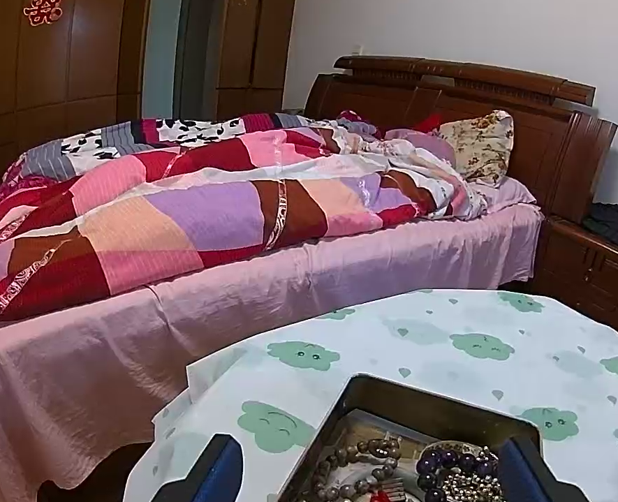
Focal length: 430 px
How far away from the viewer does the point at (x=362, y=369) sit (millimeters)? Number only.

378

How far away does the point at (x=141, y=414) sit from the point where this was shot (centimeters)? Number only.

78.4

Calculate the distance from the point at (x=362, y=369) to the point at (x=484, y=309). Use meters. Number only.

0.201

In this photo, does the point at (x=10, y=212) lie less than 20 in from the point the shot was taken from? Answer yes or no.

No

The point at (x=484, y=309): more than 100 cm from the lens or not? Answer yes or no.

No

